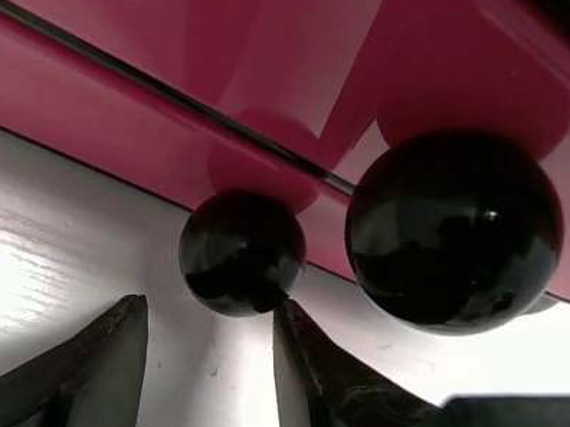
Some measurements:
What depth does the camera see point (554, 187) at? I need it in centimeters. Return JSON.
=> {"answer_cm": 8.8}
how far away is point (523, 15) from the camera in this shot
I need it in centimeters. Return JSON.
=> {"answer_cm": 6.7}
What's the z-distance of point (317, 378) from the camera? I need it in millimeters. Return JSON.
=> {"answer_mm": 89}
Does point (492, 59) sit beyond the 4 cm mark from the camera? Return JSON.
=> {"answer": true}
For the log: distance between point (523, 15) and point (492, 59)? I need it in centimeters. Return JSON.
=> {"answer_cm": 0.7}
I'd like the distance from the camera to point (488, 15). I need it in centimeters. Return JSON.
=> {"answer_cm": 6.8}
